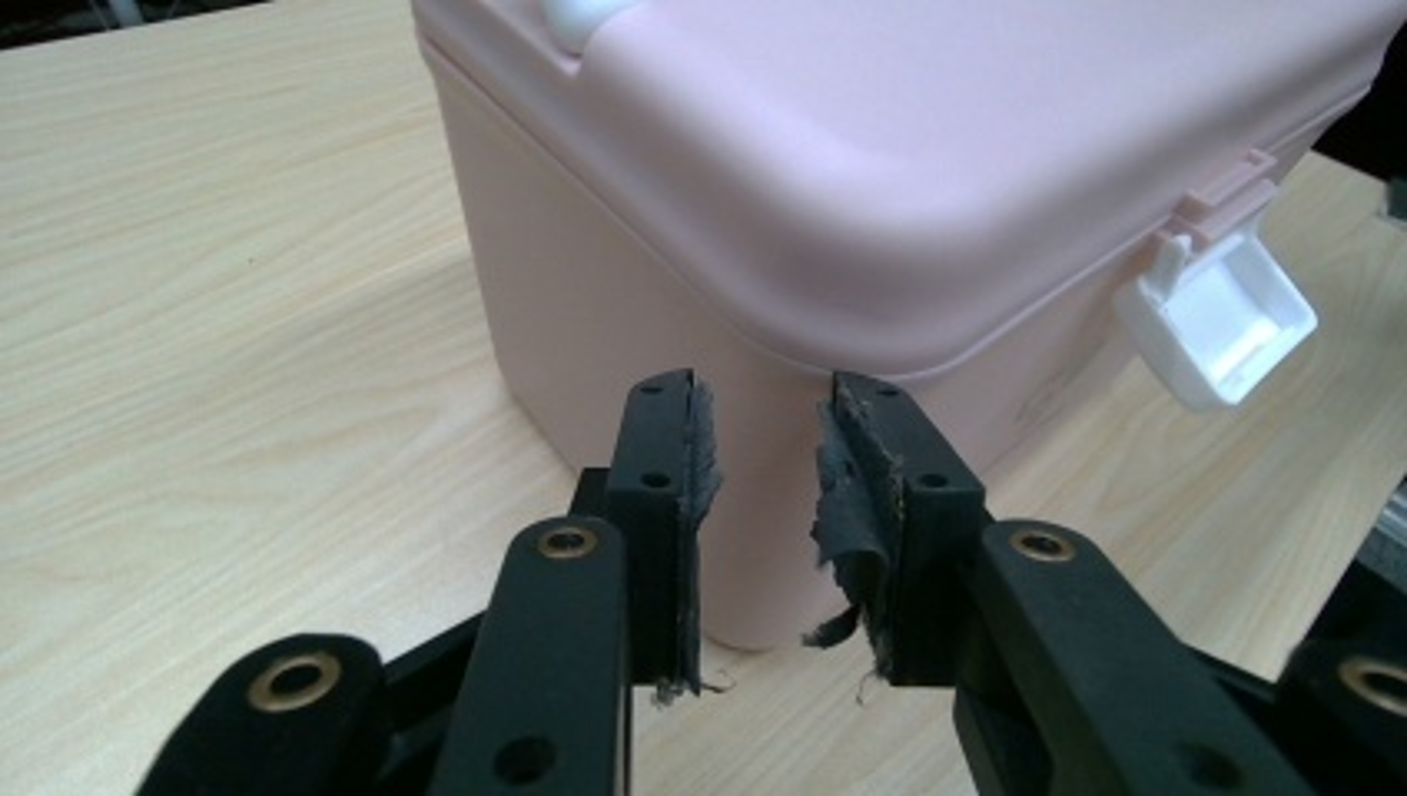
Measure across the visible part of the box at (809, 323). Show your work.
True size ≈ 21.6 cm
Endpoints: (489, 323), (1312, 323)
Apparent size = 1312 - 489 = 823 px
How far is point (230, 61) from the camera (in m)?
0.397
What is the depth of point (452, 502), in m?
0.230
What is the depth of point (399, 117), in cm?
37.4
